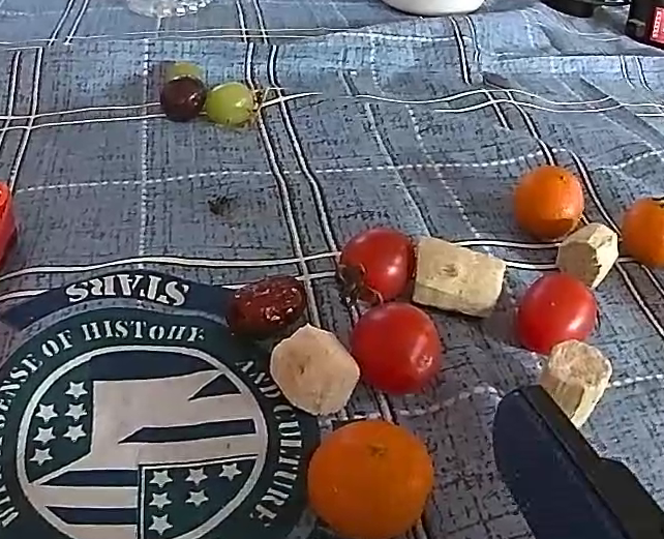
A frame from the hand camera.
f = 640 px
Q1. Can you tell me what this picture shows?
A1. Small oranges, tomatoes, grapes, a wrinkled dark red fruit and pale beige chunks are scattered around, with a round emblem of stars and stripes at the lower left.

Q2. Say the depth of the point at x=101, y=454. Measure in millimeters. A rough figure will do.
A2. 191

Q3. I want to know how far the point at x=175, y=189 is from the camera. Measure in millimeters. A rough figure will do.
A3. 307

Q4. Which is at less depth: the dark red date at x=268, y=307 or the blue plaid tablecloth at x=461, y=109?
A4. dark red date

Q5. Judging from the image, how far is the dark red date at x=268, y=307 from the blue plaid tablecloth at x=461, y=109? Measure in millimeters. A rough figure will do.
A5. 225

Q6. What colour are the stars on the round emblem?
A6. The stars on the emblem are white.

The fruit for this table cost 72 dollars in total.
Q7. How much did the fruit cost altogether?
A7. The fruit cost 72 dollars altogether.

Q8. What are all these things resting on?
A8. They are resting on a blue-grey tablecloth with a plaid pattern.

